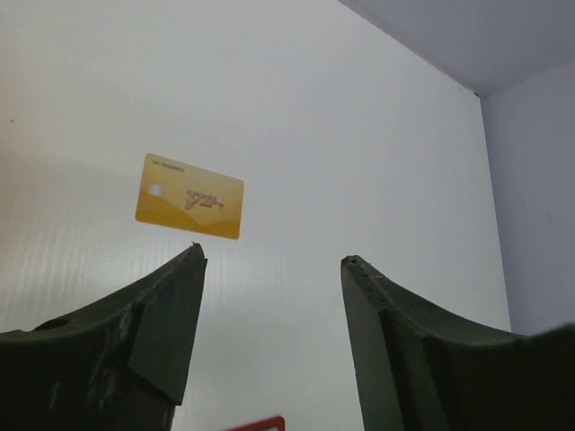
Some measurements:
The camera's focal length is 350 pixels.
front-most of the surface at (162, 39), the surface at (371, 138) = surface at (162, 39)
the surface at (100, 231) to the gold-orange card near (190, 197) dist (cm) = 7.0
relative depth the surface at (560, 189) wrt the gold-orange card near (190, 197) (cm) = 30.6
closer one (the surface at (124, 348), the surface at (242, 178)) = surface at (124, 348)
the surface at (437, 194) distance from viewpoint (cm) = 51.2
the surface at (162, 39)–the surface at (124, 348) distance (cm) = 28.1
